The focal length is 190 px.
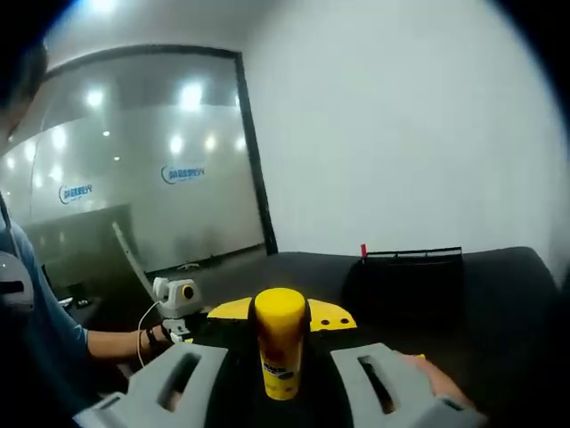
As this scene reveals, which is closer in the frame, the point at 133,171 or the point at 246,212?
the point at 133,171

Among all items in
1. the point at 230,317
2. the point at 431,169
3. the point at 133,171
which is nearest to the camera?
the point at 230,317

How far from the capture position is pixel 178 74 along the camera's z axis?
82.6 cm

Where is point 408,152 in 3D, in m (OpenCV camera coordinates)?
(0.388, -0.188, 0.471)

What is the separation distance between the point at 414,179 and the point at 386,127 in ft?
0.626

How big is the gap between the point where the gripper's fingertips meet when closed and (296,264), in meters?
0.649

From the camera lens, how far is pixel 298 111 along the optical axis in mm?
785

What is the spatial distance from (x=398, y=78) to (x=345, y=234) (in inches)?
24.61

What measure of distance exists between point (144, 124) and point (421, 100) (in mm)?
1224

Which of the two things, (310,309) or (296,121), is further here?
(296,121)

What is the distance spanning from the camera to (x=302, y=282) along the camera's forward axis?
55.3cm

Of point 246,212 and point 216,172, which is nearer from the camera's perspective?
point 216,172

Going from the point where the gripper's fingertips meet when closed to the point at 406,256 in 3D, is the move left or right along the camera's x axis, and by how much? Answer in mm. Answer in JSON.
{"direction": "right", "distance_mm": 242}

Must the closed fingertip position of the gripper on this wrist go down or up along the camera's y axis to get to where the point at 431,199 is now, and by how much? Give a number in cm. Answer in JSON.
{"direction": "up", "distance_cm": 9.8}

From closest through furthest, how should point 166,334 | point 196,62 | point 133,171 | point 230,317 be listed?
point 230,317, point 166,334, point 133,171, point 196,62

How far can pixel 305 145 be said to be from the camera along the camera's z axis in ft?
2.613

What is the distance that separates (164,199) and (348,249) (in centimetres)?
87.5

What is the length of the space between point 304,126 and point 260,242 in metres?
0.686

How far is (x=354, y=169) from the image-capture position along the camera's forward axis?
64.0cm

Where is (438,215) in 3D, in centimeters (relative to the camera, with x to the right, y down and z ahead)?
(46.8, 0.6, 42.6)

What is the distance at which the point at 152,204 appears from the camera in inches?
29.69

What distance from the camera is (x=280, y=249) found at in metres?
1.074

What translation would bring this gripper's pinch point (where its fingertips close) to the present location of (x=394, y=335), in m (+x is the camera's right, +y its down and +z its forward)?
(0.165, 0.140, 0.087)

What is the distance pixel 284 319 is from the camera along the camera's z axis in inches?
3.54

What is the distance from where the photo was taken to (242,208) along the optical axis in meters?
1.048

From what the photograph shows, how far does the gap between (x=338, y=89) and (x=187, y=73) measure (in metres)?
0.987

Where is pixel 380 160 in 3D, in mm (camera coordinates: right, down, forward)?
(325, -175, 554)
